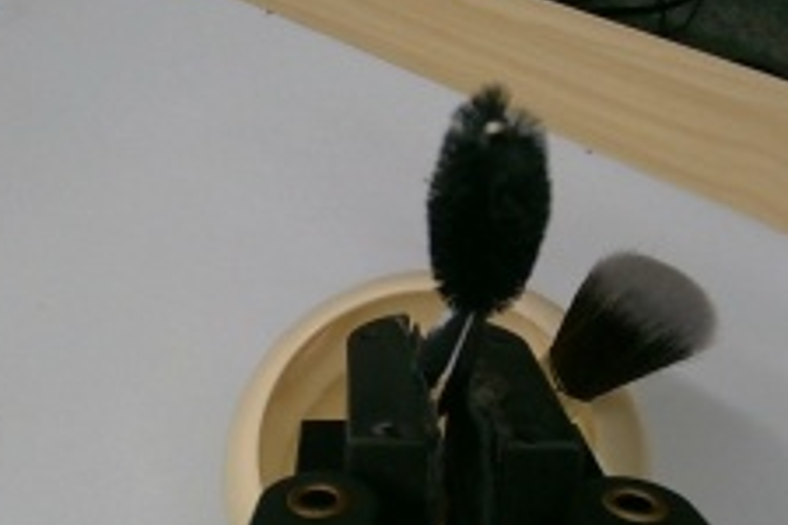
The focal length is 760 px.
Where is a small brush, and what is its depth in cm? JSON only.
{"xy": [639, 316], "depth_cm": 13.8}
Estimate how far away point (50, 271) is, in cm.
35.3
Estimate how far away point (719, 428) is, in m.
0.256
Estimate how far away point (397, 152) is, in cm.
34.2
